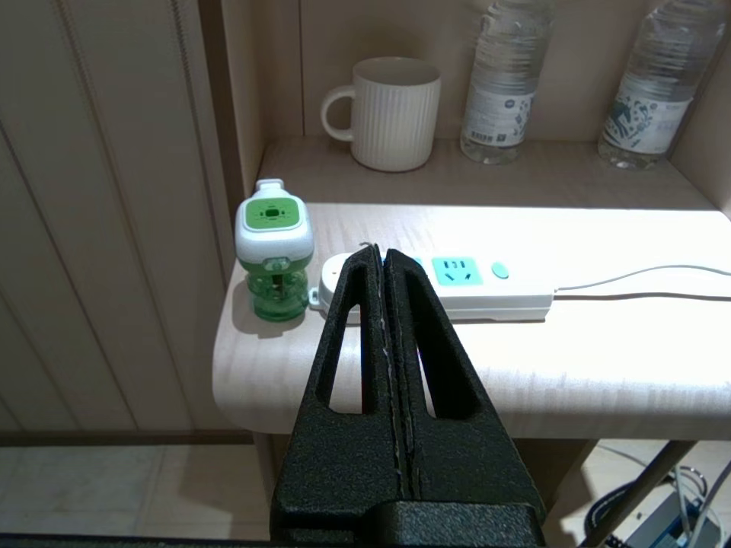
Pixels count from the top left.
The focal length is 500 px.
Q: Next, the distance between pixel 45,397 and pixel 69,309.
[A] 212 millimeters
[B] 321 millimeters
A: B
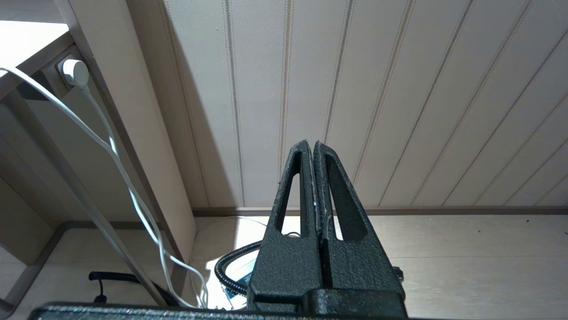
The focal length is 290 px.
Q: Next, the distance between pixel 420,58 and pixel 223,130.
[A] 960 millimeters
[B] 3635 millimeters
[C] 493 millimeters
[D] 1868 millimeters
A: C
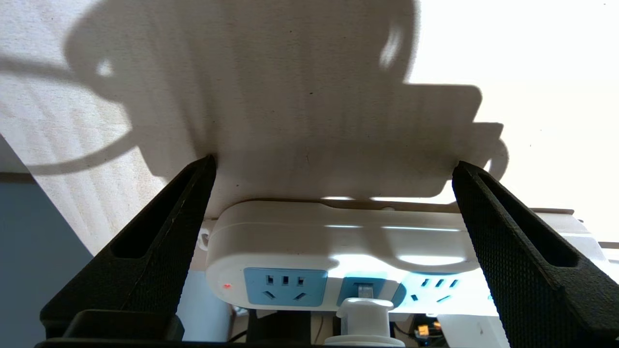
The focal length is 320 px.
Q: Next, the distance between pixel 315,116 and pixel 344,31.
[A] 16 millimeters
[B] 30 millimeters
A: B
